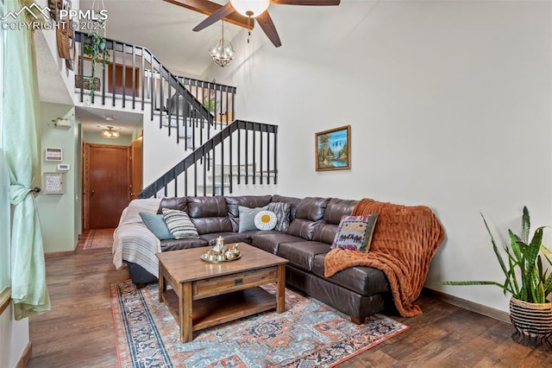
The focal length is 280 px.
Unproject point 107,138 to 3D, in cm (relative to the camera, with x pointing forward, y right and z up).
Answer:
(696, -417, 112)

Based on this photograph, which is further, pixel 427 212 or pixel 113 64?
pixel 113 64

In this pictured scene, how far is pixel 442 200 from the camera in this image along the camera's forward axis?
2816 millimetres

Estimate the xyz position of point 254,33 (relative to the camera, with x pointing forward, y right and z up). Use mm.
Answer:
(6059, -454, 3236)

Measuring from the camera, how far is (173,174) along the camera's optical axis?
4.09m

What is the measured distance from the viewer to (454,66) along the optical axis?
269 cm

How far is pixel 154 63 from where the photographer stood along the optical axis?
504cm

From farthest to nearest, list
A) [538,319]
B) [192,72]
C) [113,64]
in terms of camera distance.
[192,72] > [113,64] > [538,319]

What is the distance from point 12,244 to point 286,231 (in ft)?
9.55

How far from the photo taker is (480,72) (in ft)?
8.23

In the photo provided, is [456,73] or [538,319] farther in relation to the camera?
[456,73]

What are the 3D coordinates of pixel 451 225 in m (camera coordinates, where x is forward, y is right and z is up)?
(2.74, 1.71, -0.40)

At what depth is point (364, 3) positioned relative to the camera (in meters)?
3.58

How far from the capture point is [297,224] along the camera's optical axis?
3779 millimetres

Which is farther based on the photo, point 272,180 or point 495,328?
point 272,180

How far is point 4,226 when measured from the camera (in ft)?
5.18

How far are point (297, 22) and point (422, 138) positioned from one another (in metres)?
3.08

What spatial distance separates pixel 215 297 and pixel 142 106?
3781 mm

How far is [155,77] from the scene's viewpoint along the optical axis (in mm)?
5648

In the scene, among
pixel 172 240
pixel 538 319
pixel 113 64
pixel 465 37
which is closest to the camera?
pixel 538 319

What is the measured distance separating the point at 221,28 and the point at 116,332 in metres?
6.57

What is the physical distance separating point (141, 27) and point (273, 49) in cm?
334

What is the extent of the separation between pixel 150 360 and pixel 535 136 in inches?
127
